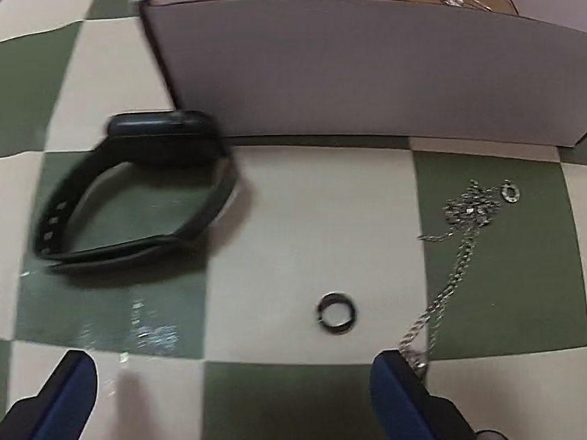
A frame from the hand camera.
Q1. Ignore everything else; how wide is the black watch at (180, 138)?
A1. Looks like 6.7 cm.

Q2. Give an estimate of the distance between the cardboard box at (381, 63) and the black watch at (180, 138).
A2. 6.9 cm

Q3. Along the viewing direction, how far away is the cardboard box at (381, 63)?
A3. Roughly 11.8 cm.

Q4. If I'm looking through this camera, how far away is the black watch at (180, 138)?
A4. It's 13.6 cm away.

